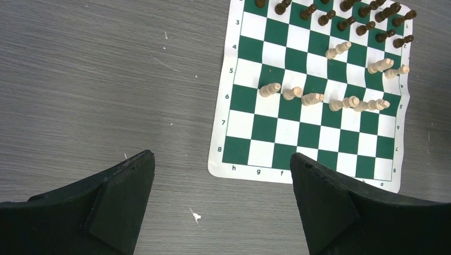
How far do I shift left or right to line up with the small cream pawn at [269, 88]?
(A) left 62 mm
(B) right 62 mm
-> B
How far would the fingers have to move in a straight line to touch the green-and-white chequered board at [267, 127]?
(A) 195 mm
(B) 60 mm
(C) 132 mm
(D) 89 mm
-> A
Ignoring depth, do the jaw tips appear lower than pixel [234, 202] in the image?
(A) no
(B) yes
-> A
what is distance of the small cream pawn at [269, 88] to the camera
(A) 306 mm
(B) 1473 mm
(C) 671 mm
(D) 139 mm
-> A
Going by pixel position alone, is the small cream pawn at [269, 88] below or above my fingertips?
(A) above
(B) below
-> A
